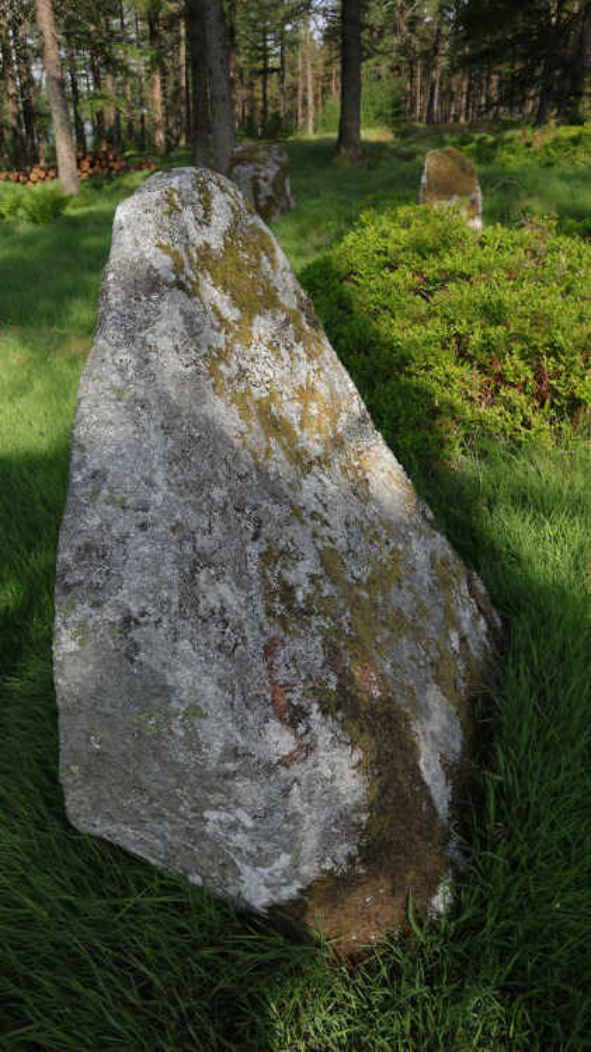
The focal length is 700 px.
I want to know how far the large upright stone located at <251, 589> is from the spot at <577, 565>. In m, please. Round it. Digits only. 1.0
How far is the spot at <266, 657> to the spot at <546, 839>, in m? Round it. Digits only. 0.7
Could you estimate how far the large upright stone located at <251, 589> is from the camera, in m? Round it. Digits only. 1.3
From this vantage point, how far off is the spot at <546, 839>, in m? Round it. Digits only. 1.5
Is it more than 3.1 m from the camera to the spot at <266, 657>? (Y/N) N.
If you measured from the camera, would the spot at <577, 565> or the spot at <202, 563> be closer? spot at <202, 563>
